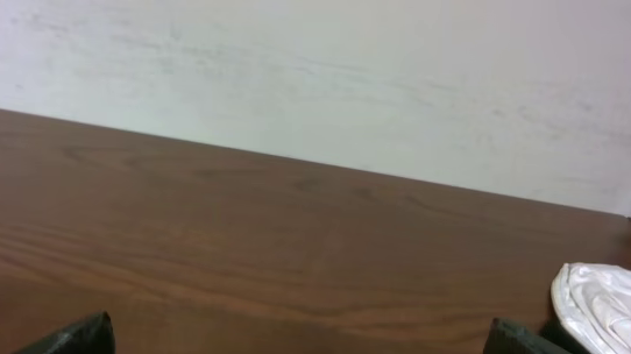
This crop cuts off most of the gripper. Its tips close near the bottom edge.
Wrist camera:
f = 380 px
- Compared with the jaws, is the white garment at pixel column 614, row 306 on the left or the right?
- Right
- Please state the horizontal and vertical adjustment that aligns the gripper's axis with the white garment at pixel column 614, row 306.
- 30.1 centimeters to the right, 16.4 centimeters down
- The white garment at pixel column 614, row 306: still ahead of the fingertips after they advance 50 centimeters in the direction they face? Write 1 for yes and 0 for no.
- 0
